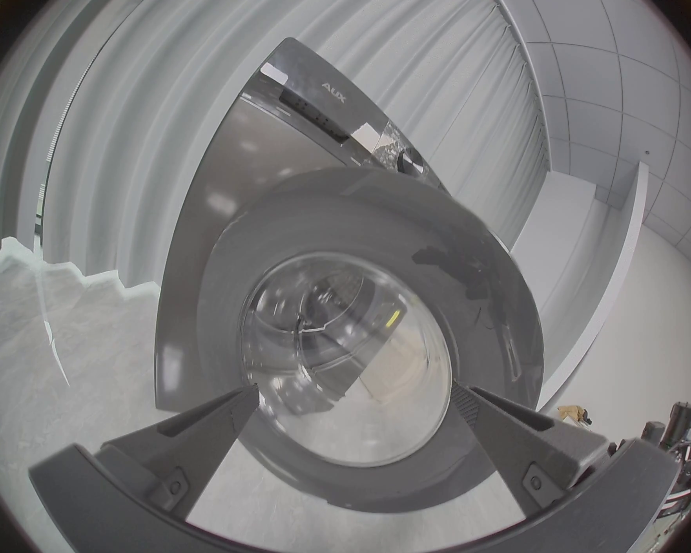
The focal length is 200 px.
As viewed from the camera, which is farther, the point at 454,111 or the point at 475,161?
the point at 475,161

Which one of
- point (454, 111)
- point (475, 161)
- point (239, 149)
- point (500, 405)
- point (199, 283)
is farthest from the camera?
point (475, 161)

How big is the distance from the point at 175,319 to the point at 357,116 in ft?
1.51

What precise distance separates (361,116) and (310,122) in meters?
0.09

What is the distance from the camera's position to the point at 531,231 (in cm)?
193.0

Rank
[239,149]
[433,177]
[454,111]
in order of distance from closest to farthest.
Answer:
[239,149] → [433,177] → [454,111]

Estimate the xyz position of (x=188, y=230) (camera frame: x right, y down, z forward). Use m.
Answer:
(-0.231, -0.069, 0.253)

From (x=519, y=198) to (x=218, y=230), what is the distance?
2572mm

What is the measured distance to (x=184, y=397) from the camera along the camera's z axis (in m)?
0.37

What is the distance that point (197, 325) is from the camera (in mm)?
293

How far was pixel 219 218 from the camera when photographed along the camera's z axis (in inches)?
10.53

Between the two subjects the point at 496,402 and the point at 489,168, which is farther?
the point at 489,168

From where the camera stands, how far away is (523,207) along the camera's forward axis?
1794mm

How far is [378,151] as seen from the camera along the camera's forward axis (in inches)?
12.26

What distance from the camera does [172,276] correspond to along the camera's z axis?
0.27m

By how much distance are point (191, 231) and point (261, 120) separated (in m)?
0.19

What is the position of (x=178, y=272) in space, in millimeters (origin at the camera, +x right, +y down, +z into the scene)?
(-264, -9, 268)

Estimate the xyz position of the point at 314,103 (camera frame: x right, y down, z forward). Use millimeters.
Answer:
(-46, -246, 235)

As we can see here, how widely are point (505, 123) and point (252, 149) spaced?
1.92 m

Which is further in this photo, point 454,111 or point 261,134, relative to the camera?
point 454,111

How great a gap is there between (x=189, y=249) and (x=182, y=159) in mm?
131

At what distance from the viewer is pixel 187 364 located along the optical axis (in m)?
0.34

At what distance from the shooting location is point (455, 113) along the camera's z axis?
0.90m
